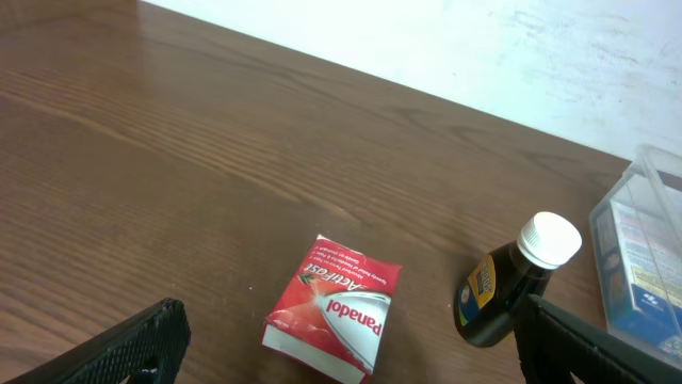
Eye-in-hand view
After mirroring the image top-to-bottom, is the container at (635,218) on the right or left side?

Right.

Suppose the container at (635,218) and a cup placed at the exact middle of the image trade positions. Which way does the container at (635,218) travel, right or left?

Left.

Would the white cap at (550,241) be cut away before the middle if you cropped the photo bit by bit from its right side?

Yes.

